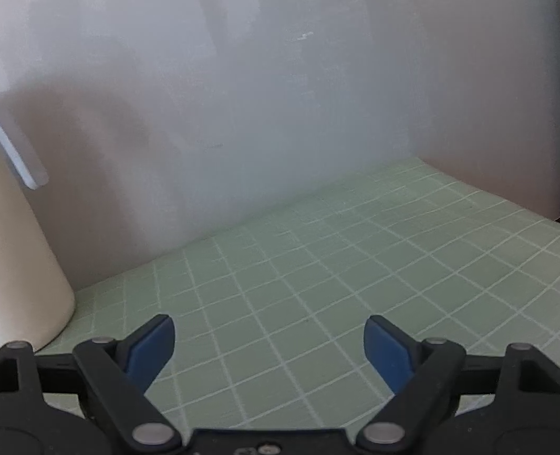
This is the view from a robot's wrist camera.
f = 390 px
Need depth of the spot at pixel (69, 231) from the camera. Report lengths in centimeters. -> 41.3 cm
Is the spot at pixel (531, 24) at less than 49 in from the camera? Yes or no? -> yes
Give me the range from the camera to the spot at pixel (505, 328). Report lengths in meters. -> 0.209 m
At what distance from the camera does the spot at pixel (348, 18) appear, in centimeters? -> 44.2 cm
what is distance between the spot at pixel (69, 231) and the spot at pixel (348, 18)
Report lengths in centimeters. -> 42.9 cm
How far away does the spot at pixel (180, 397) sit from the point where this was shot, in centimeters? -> 23.6 cm
